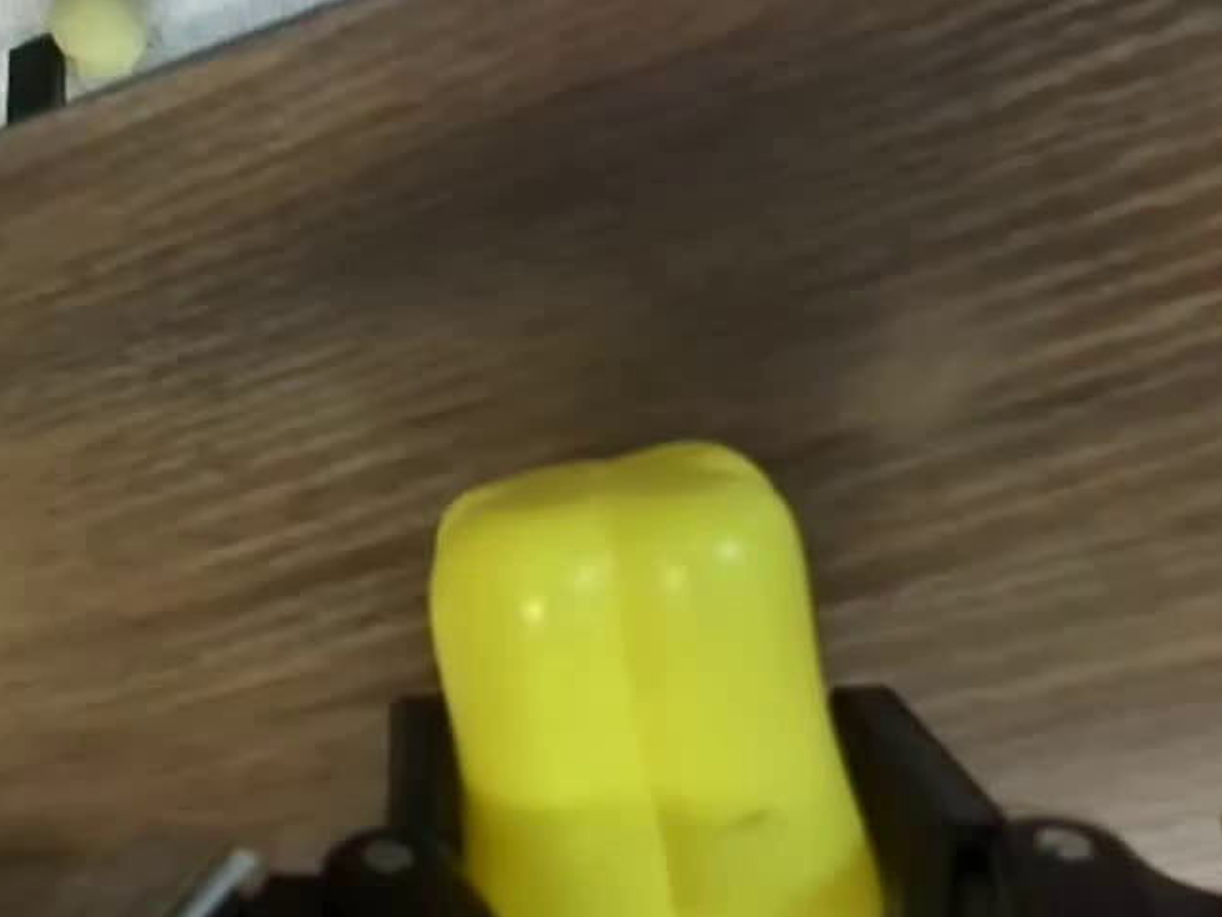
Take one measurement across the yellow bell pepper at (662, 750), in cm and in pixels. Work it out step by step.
True size ≈ 3.6 cm
Edges: (463, 796), (828, 712)
Size in the image = √((828 − 463)² + (796 − 712)²) = 375 px
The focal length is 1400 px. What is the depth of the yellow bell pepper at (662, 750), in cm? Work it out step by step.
Depth = focal length × true size ÷ size in the image = 1400 × 3.6 ÷ 375 = 13.4 cm
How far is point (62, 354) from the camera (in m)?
0.17
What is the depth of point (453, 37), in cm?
15.0
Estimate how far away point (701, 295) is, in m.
0.16
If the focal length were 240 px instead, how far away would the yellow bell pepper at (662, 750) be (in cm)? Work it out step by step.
Depth = focal length × true size ÷ size in the image = 240 × 3.6 ÷ 375 = 2.3 cm
